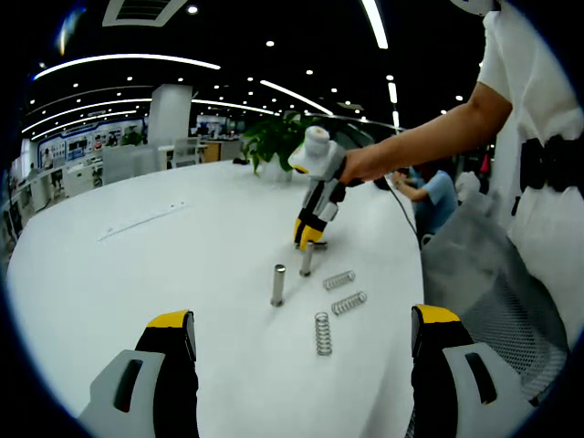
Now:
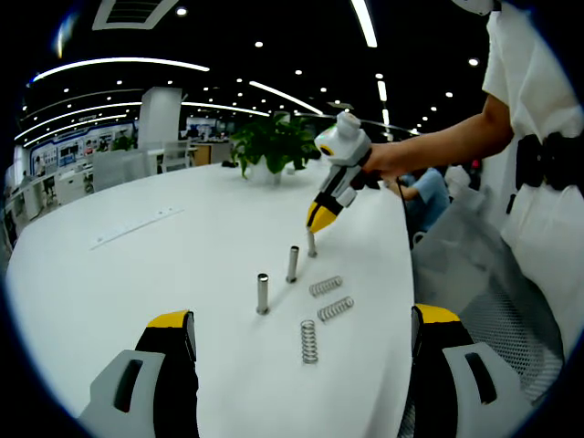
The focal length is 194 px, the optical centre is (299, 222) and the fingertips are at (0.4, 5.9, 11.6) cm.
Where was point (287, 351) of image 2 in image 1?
[301, 343]
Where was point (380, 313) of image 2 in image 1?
[391, 308]
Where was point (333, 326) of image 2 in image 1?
[346, 319]
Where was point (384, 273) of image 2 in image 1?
[395, 270]
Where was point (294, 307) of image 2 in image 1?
[308, 300]
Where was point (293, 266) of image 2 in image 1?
[307, 260]
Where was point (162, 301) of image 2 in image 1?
[170, 299]
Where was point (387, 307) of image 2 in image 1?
[399, 302]
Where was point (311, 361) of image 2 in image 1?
[325, 353]
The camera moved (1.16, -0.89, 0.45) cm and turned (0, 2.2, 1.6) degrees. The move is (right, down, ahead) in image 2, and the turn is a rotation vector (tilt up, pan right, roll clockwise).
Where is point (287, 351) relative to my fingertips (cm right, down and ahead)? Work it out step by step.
Match in image 1: (301, 343)
Lens distortion: too large to triangulate
Depth by eye ≈ 17.5 cm
Right of the camera ≈ -1.2 cm
Down from the camera ≈ 13.9 cm
From the fingertips = (right, down, depth) − fingertips = (-1.2, 13.9, 17.5) − (0.4, 5.9, 11.6) = (-1.6, 8.0, 5.9) cm
Is that point where the fingertips would close? no
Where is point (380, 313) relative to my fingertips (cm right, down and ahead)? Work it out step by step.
Match in image 1: (391, 308)
Lens distortion: too large to triangulate
Depth by eye ≈ 23.5 cm
Right of the camera ≈ 11.4 cm
Down from the camera ≈ 12.8 cm
From the fingertips = (right, down, depth) − fingertips = (11.4, 12.8, 23.5) − (0.4, 5.9, 11.6) = (11.0, 6.9, 11.9) cm
Is that point where the fingertips would close? no
